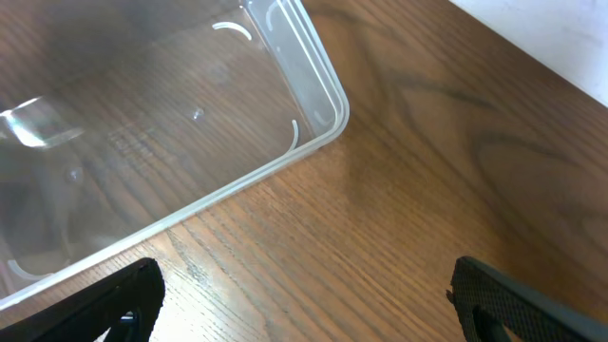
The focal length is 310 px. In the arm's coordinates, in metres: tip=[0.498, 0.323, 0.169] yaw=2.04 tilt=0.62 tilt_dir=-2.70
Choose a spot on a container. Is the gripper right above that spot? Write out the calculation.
Container: at (172, 95)
Spot straight below the gripper: (298, 247)
Gap right in the image ≈ -0.117 m
Gap up in the image ≈ 0.136 m
Image right, in the arm's axes = (cos(yaw), sin(yaw)) = (cos(2.04), sin(2.04)) = (-0.452, 0.892)
Image up, in the arm's axes = (-sin(yaw), cos(yaw)) = (-0.892, -0.452)
Move = gap right × image right + gap up × image up = -0.117 × (-0.452, 0.892) + 0.136 × (-0.892, -0.452) = (-0.068, -0.166) m
New position = tip + move = (0.498, 0.323) + (-0.068, -0.166) = (0.430, 0.157) m
Length of the move = √((-0.068)² + (-0.166)²) = 0.179 m
Lined up (within 0.02 m)? 0.179 ≥ 0.02, so no
